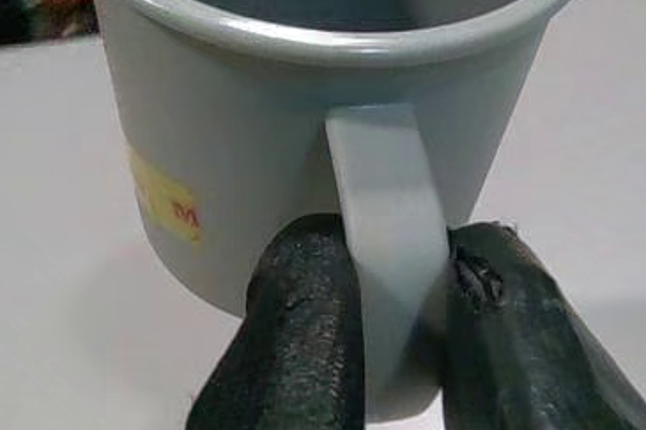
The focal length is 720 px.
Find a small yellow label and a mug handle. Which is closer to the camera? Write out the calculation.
Small yellow label: at (165, 200), depth ≈ 12.5 cm
Mug handle: at (386, 186), depth ≈ 8.5 cm
Compare the depths: 8.5 < 12.5
Closer to the camera: mug handle
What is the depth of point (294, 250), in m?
0.082
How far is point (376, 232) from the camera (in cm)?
8.1
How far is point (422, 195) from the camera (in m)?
0.085
